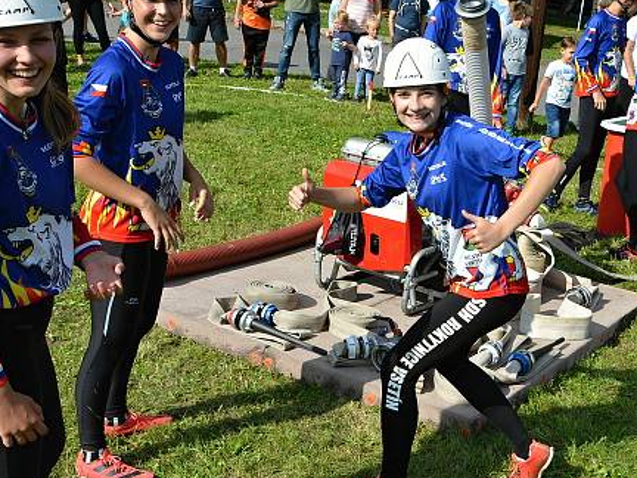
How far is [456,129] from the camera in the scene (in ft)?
12.3

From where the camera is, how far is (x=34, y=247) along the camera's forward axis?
2943 mm

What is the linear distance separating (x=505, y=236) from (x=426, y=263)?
2.79 metres

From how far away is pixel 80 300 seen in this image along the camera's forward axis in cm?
651

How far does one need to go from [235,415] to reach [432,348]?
5.04 ft

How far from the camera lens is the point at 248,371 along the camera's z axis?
18.2 ft

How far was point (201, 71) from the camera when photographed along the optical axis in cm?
1582

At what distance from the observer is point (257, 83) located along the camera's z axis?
50.1ft

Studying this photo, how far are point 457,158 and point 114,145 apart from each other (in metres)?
1.43

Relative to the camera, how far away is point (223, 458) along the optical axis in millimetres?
4638

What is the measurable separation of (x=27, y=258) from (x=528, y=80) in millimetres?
10777

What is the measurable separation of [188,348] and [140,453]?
1.21 meters

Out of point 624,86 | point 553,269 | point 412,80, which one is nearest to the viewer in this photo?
point 412,80

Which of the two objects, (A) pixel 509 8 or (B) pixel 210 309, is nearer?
(B) pixel 210 309

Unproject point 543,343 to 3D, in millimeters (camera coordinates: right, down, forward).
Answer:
(1398, 646, 5778)

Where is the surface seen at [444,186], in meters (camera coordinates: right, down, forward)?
(0.51, -0.21, 3.79)

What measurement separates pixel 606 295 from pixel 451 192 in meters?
3.47

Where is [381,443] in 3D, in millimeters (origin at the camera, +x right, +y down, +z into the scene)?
(319, 1045, 4805)

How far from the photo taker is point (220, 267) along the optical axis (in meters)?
7.01

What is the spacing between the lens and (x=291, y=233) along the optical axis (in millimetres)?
7497

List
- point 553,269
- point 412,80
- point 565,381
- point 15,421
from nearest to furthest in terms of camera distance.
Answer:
point 15,421 → point 412,80 → point 565,381 → point 553,269

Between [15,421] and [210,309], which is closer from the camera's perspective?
[15,421]
